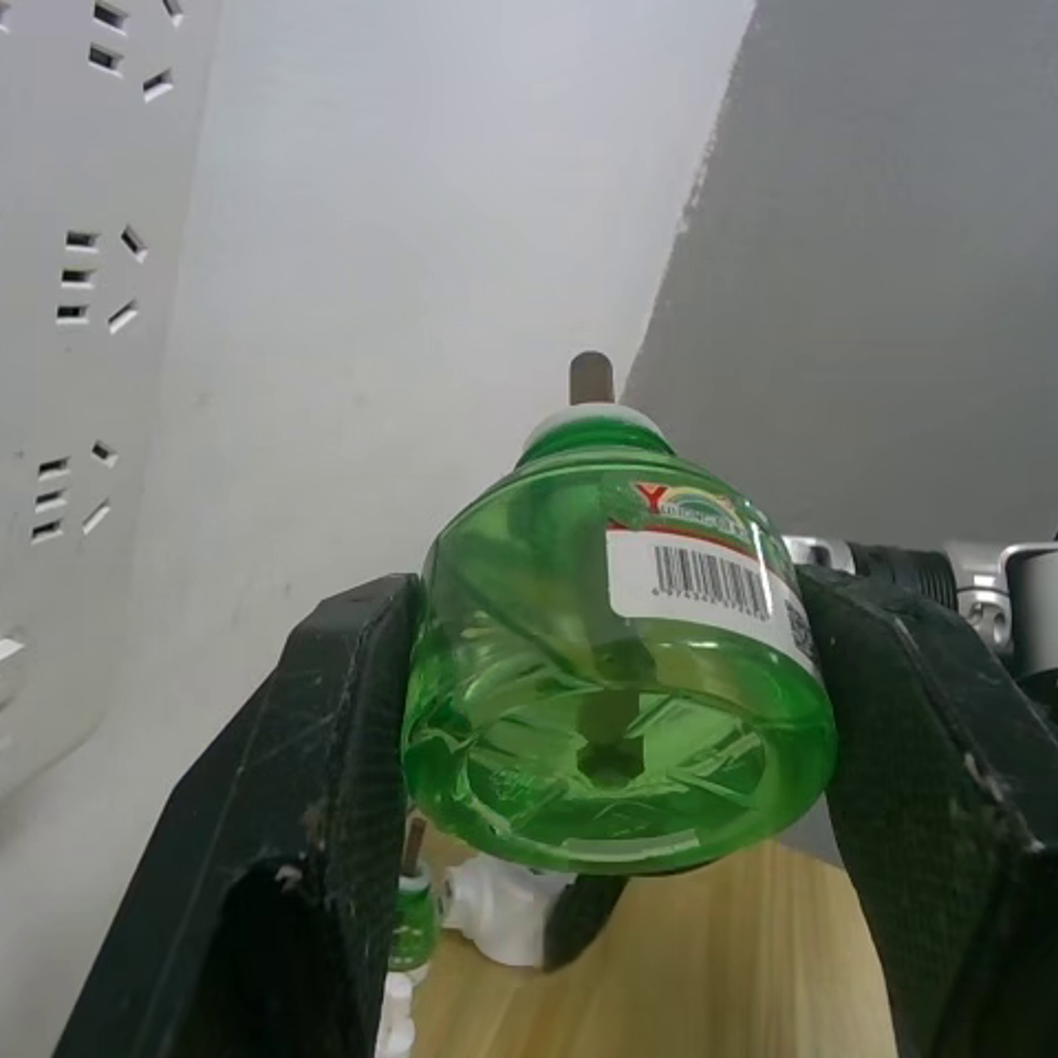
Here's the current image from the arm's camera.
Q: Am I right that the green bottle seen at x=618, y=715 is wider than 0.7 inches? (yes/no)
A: yes
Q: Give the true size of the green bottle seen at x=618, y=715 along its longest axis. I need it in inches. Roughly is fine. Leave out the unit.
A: 2
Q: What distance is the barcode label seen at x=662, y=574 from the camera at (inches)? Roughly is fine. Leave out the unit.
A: 3
